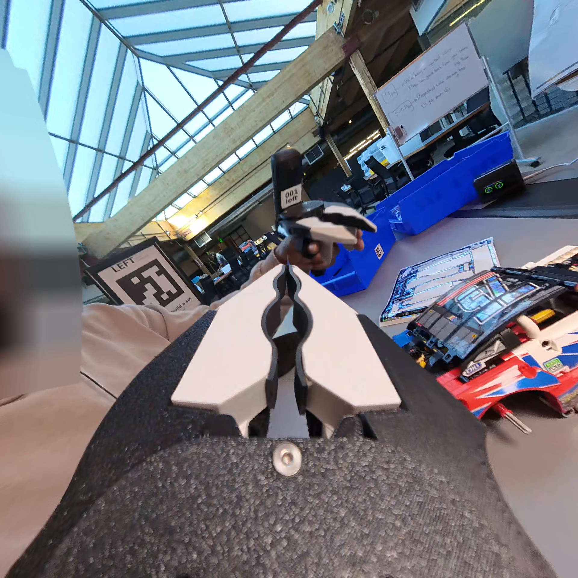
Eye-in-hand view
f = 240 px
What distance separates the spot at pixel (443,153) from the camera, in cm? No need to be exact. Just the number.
363
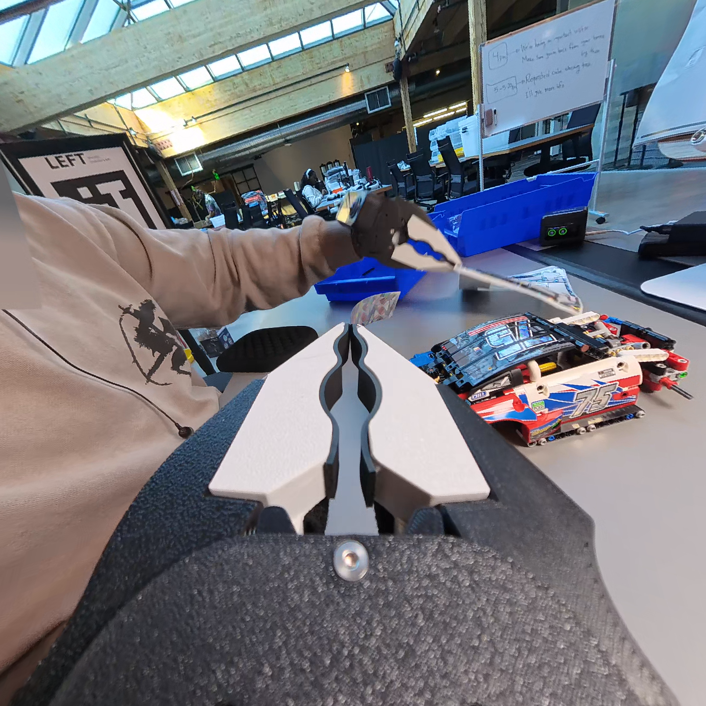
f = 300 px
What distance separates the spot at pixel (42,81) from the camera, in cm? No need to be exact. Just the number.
398
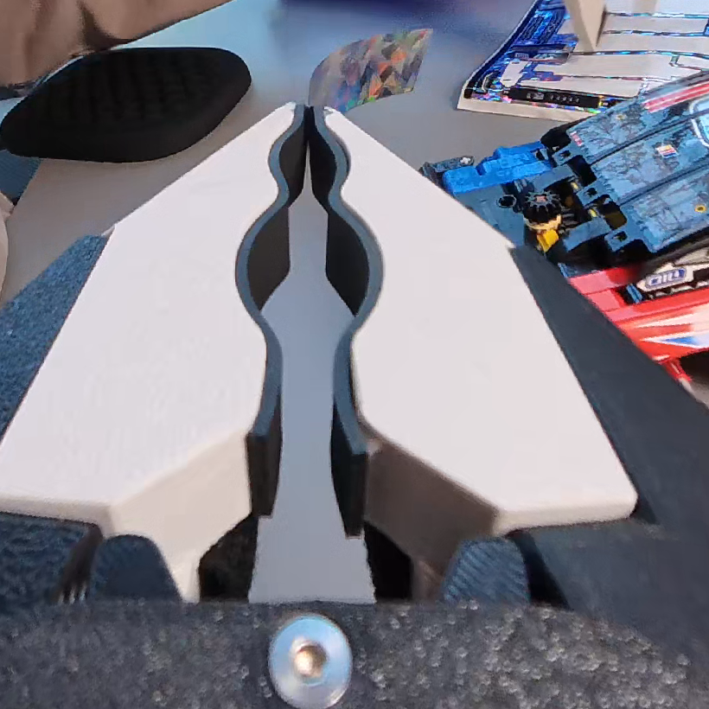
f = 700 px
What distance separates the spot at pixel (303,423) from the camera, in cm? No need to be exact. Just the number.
28
